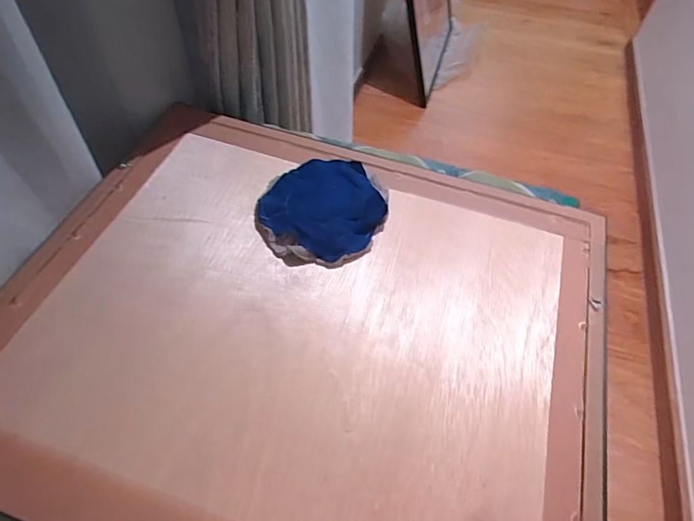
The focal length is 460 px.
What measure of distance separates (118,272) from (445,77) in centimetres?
192.3

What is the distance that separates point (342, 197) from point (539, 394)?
0.31m

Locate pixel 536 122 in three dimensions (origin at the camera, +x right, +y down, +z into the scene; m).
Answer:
(0.809, -0.589, 1.970)

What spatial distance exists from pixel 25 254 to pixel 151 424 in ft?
0.84

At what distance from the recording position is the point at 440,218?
22.36 inches

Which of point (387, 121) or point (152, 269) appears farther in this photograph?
point (387, 121)

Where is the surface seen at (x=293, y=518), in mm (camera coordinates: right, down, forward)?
(-43, 209, 372)

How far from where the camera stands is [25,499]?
1.222 feet

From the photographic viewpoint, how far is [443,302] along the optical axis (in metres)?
0.50

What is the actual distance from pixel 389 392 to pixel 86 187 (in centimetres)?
43.1

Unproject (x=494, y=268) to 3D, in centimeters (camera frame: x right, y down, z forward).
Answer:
(17.0, 0.9, 53.1)

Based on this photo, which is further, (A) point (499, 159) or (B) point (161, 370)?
(A) point (499, 159)

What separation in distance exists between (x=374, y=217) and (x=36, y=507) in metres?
0.42

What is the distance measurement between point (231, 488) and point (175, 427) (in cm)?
7.4

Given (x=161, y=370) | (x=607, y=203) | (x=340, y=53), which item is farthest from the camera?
(x=607, y=203)

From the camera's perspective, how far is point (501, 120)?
1.98 m

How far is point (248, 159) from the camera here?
0.61 m

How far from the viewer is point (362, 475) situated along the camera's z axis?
0.39 m

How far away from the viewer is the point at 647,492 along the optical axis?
3.718 feet

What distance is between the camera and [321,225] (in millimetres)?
534

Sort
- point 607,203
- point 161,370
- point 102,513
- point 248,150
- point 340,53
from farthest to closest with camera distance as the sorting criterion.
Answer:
point 607,203 → point 340,53 → point 248,150 → point 161,370 → point 102,513

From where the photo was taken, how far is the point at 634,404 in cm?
126.0

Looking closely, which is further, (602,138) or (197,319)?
(602,138)
